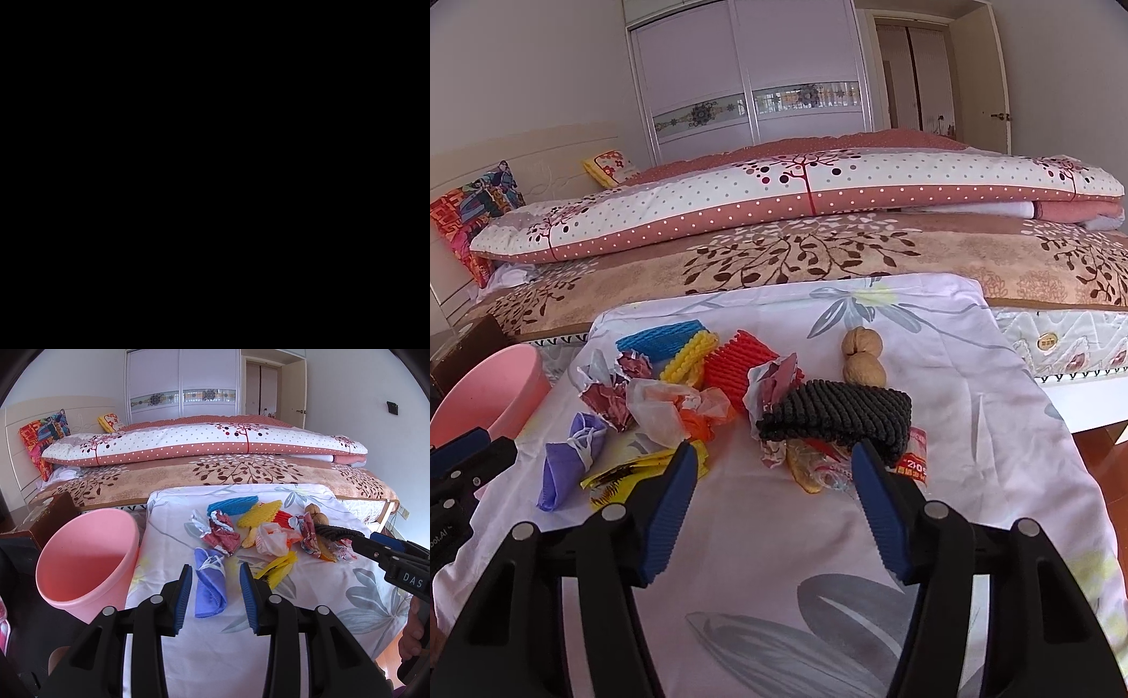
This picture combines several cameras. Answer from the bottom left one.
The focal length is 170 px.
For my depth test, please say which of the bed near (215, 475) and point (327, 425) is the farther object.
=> Point (327, 425), I'd say.
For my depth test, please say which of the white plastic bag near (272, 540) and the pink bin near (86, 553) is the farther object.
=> The pink bin, I'd say.
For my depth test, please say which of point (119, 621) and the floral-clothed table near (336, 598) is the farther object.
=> The floral-clothed table near (336, 598), I'd say.
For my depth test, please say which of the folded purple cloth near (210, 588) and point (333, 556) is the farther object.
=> Point (333, 556), I'd say.
